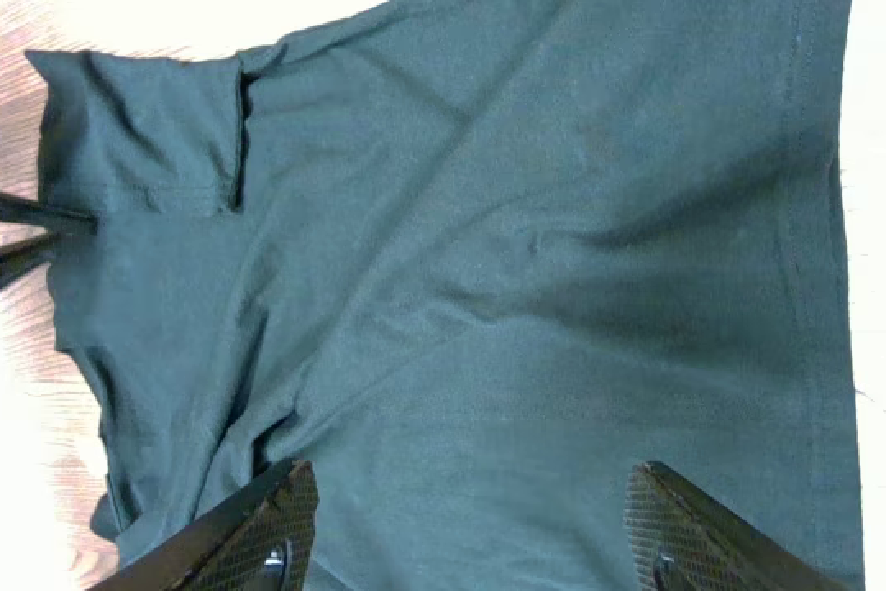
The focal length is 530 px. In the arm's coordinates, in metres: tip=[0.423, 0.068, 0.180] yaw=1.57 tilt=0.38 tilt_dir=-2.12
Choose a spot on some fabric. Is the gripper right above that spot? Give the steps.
Fabric: at (458, 273)
Where the gripper would land: (589, 283)
Offset right in the picture ≈ -0.069 m
Offset up in the picture ≈ 0.000 m
Picture right, in the arm's axes = (cos(yaw), sin(yaw)) = (cos(1.57), sin(1.57)) = (0.001, 1.000)
Picture up, in the arm's axes = (-sin(yaw), cos(yaw)) = (-1.000, 0.001)
Move = offset right × picture right + offset up × picture up = -0.069 × (0.001, 1.000) + 0.000 × (-1.000, 0.001) = (0.000, -0.069) m
New position = tip + move = (0.423, 0.068) + (0.000, -0.069) = (0.423, -0.001) m
Length of the move = √(0.000² + (-0.069)²) = 0.069 m
Lined up (within 0.02 m)? 0.069 ≥ 0.02, so no
